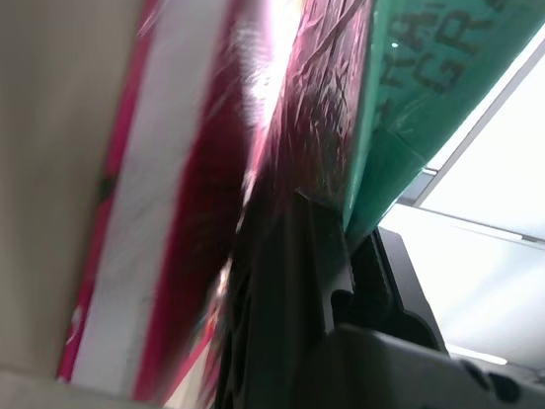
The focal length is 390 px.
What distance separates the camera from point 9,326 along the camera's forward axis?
0.099 m

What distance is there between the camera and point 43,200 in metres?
0.112

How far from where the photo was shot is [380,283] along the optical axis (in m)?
0.070

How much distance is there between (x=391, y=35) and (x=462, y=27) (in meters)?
0.013

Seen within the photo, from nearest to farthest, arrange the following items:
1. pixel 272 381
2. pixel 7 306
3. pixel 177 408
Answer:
1. pixel 272 381
2. pixel 7 306
3. pixel 177 408

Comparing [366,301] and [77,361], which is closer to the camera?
[366,301]

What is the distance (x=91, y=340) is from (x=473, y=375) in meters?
0.119

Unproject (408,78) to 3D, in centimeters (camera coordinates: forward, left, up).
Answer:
(7.7, -2.7, 2.5)

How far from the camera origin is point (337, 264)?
2.71 inches

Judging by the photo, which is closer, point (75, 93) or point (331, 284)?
point (331, 284)

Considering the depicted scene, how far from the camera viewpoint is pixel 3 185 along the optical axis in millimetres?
101

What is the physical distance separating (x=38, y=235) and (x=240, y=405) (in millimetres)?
78

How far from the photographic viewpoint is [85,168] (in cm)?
12.7

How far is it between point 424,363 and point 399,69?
56mm

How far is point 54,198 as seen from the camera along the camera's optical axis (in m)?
0.115

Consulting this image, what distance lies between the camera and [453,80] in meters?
0.075

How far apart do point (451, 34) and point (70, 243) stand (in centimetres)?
11.5

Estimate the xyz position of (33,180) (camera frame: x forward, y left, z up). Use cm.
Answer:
(10.9, 6.7, 0.7)

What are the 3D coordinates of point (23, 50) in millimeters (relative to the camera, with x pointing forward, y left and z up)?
(109, 70, 43)

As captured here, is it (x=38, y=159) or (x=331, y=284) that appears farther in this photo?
(x=38, y=159)

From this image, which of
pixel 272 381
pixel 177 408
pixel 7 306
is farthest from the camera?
pixel 177 408

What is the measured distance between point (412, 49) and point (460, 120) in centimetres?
1.7

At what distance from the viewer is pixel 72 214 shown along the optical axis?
0.395 ft
